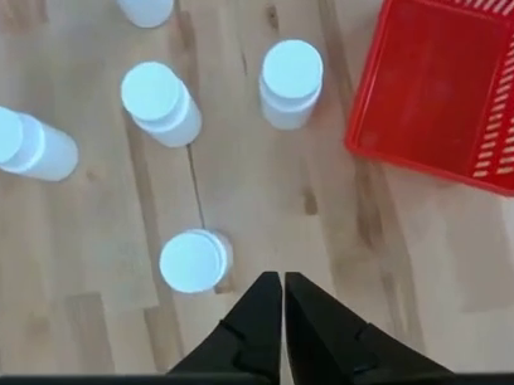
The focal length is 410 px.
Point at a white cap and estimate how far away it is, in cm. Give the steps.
Position in the image: (195, 259)
Edge pixels: (195, 230), (195, 292)
Size in pixels = 292 − 230 = 62 px
Actual size ≈ 3.6 cm
Depth = focal length × actual size ÷ size in pixels = 410 × 3.6 ÷ 62 = 23.8 cm
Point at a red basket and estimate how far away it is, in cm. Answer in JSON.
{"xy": [468, 54], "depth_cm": 30.4}
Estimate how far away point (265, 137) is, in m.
0.311
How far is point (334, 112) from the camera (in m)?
0.309
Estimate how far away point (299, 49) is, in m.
0.241
